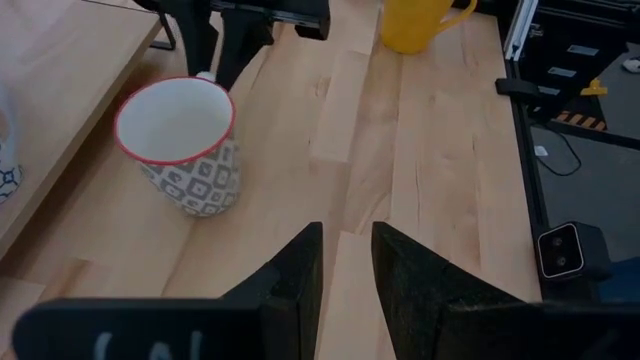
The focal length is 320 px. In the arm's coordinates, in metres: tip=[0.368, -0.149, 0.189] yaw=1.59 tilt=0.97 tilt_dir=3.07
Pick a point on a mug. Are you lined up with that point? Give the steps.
Mug: pixel (176, 116)
Where the gripper would land if lowered vertically: (304, 338)
Offset right in the picture ≈ -0.119 m
Offset up in the picture ≈ 0.150 m
Picture right, in the arm's axes = (cos(yaw), sin(yaw)) = (cos(1.59), sin(1.59)) = (-0.019, 1.000)
Picture up, in the arm's axes = (-sin(yaw), cos(yaw)) = (-1.000, -0.019)
Move = offset right · picture right + offset up · picture up = -0.119 · (-0.019, 1.000) + 0.150 · (-1.000, -0.019) = (-0.148, -0.122) m
Target = tip + move = (0.368, -0.149) + (-0.148, -0.122) = (0.220, -0.271) m
Length of the move = √((-0.148)² + (-0.122)²) = 0.192 m
Lined up (within 0.02 m)? 0.192 ≥ 0.02, so no
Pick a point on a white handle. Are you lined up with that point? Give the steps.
White handle: pixel (7, 143)
Where the gripper would land if lowered vertically: (304, 338)
Offset right in the picture ≈ -0.230 m
Offset up in the picture ≈ 0.111 m
Picture right, in the arm's axes = (cos(yaw), sin(yaw)) = (cos(1.59), sin(1.59)) = (-0.019, 1.000)
Picture up, in the arm's axes = (-sin(yaw), cos(yaw)) = (-1.000, -0.019)
Move = offset right · picture right + offset up · picture up = -0.230 · (-0.019, 1.000) + 0.111 · (-1.000, -0.019) = (-0.107, -0.232) m
Target = tip + move = (0.368, -0.149) + (-0.107, -0.232) = (0.261, -0.381) m
Length of the move = √((-0.107)² + (-0.232)²) = 0.255 m
Lined up (within 0.02 m)? 0.255 ≥ 0.02, so no
